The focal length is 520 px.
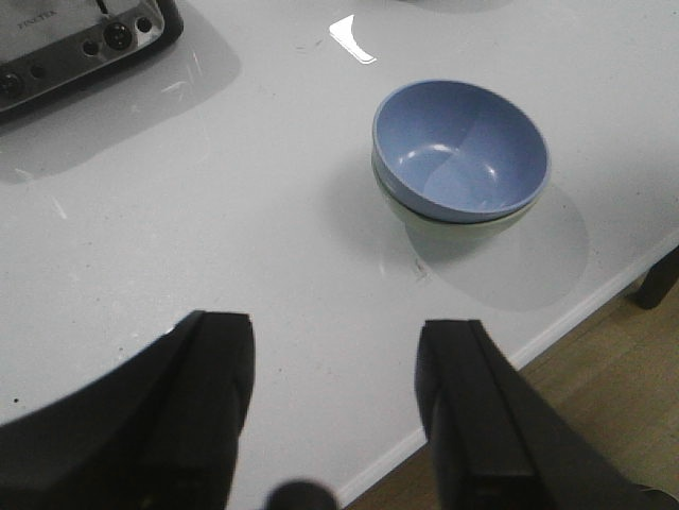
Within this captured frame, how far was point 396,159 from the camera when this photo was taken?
1.383ft

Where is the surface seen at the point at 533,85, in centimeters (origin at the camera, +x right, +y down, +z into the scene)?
(18.9, -14.3, 51.3)

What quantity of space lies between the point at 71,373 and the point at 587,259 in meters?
0.395

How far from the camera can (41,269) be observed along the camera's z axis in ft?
1.445

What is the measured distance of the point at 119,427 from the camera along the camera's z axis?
0.242ft

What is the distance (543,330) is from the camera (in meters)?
0.371

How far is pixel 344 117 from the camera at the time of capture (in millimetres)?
512

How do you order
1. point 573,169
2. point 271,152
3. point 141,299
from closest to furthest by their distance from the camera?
point 141,299
point 573,169
point 271,152

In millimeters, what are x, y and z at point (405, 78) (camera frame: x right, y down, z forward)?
(67, -157, 536)

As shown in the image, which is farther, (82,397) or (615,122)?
(615,122)

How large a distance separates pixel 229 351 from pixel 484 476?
2.06 inches

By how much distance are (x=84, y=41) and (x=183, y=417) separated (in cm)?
55.0

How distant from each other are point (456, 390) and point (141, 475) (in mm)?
52

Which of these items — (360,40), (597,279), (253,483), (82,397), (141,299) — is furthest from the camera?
(360,40)

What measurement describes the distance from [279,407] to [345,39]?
15.95 inches

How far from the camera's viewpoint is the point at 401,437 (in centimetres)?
34.0

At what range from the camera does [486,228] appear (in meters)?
0.362

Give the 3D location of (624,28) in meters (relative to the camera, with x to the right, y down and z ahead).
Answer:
(0.297, -0.212, 0.548)

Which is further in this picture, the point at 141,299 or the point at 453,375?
the point at 141,299

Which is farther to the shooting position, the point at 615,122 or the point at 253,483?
the point at 615,122

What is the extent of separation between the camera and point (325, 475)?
0.330 m

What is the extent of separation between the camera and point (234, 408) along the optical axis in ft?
0.318

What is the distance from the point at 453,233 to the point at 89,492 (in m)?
0.318
